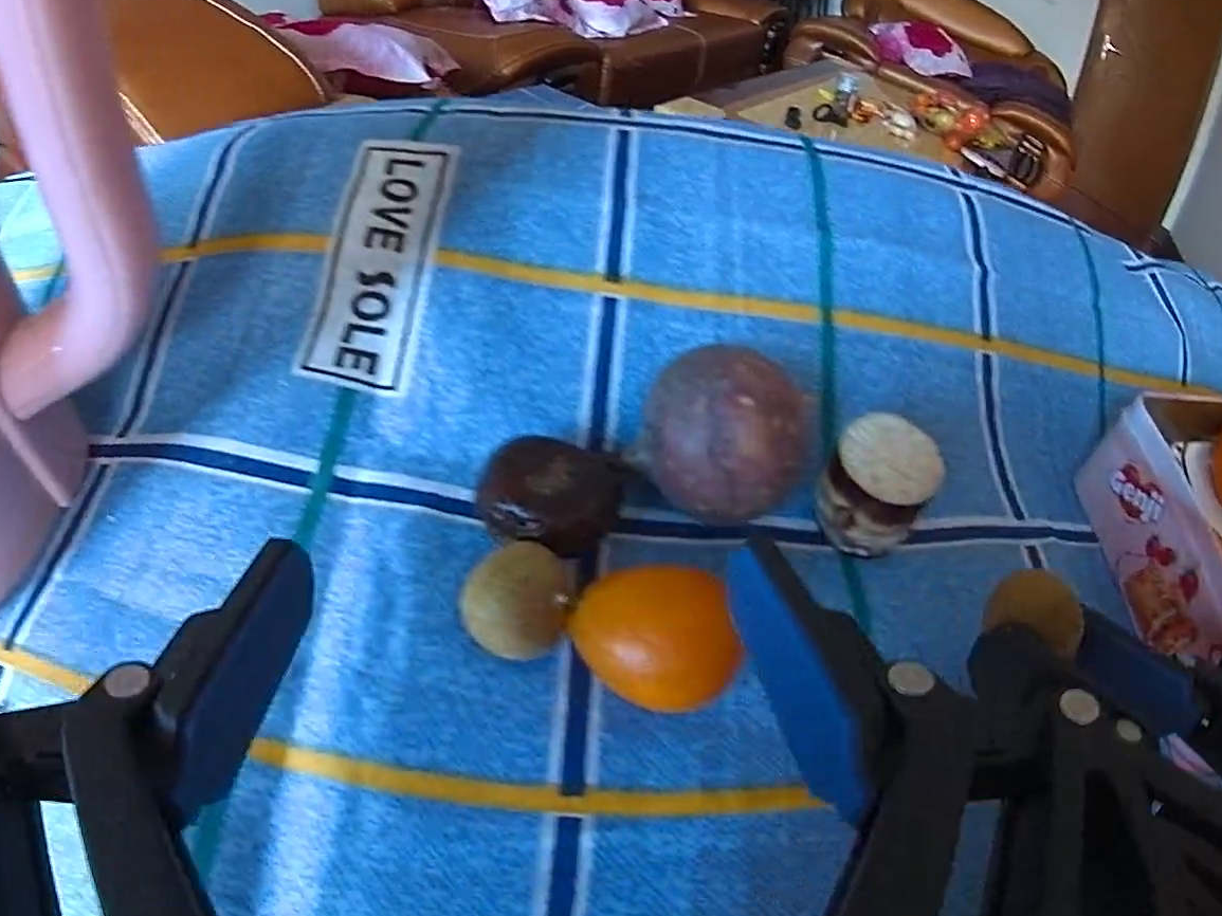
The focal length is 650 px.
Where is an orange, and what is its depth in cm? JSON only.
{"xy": [652, 630], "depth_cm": 12.7}
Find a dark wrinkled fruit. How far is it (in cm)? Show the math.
Position in the image: (551, 492)
Edge pixels: (482, 475), (616, 514)
Size in pixels = √((616 − 482)² + (514 − 475)²) = 140 px
Physical size ≈ 3.6 cm
Distance from the camera = focal length × physical size / size in pixels = 650 × 3.6 / 140 = 16.7 cm
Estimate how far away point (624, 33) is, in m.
2.064
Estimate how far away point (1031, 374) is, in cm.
20.7
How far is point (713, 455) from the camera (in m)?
0.154
